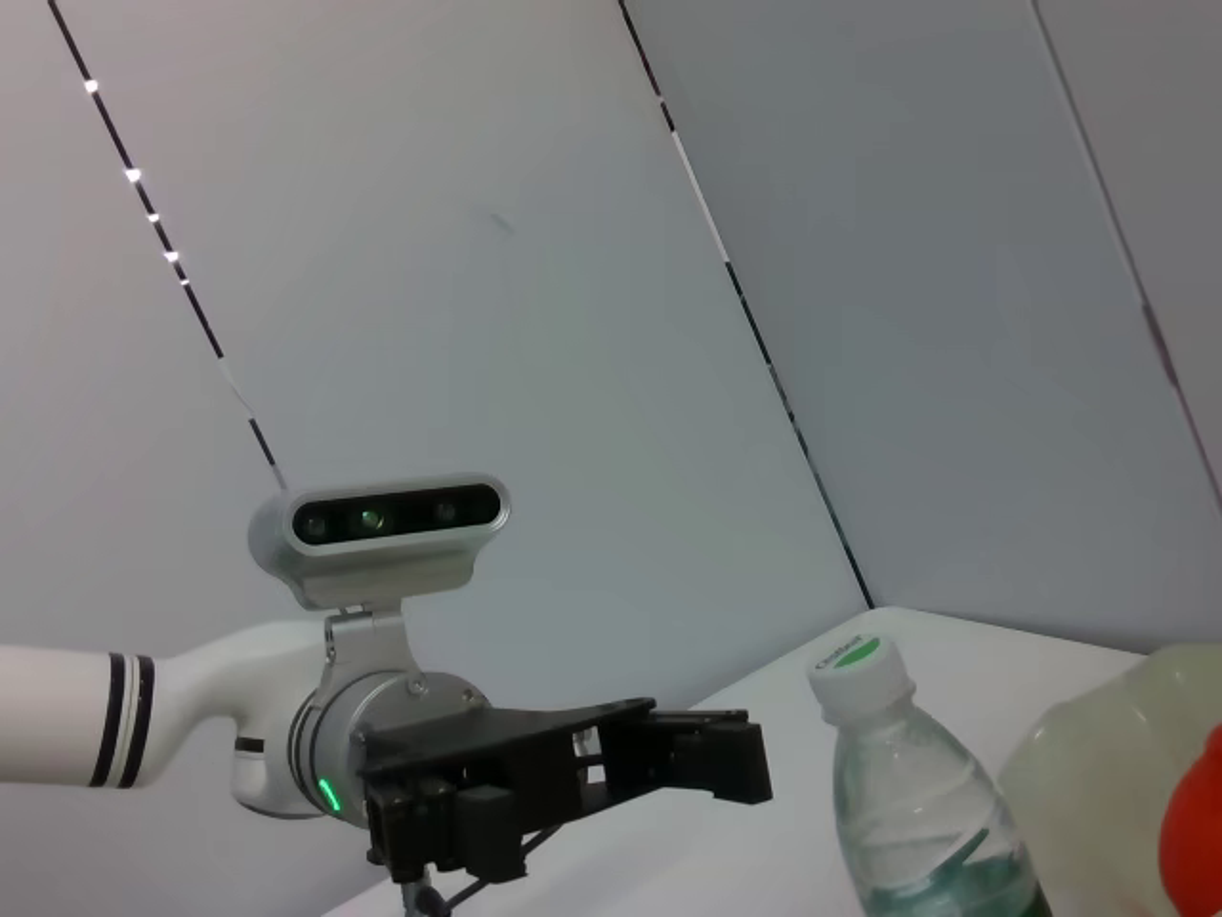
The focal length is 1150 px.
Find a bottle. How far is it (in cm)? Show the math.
Location: (917, 801)
Edge pixels: (835, 820), (980, 765)
Size in pixels = √((980 − 835)² + (820 − 765)²) = 155 px
Actual size ≈ 5.2 cm
Distance = focal length × actual size / size in pixels = 1150 × 5.2 / 155 = 38.6 cm
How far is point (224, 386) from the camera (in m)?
0.818
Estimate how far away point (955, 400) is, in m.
0.762
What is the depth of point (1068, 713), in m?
0.555
